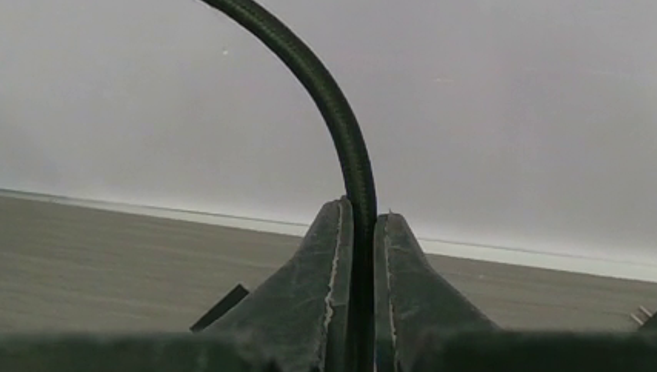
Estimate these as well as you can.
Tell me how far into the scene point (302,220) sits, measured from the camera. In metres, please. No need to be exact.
0.76 metres or so.
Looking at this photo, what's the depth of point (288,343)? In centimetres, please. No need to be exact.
Roughly 8 centimetres from the viewpoint.
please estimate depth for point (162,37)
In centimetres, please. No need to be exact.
Roughly 61 centimetres from the viewpoint.
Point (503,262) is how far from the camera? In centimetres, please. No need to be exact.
Estimated at 68 centimetres.
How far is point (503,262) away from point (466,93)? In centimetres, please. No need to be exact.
It comes to 22 centimetres.
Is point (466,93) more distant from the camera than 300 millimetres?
Yes
